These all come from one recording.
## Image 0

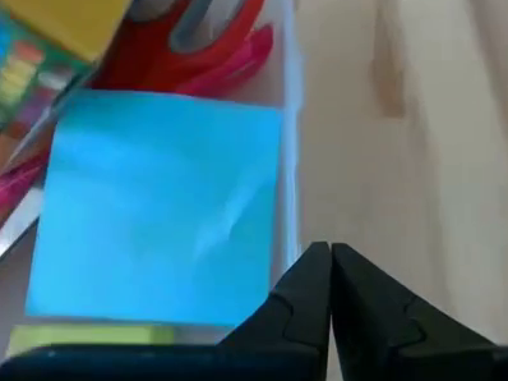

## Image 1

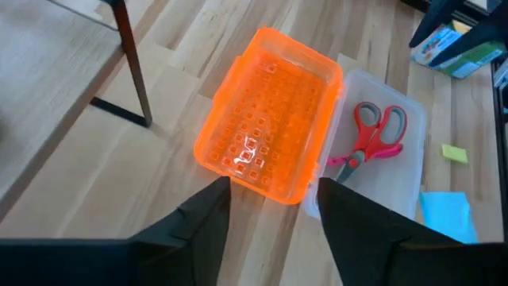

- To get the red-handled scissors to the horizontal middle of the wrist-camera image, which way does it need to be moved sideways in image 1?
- left
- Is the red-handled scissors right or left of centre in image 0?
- left
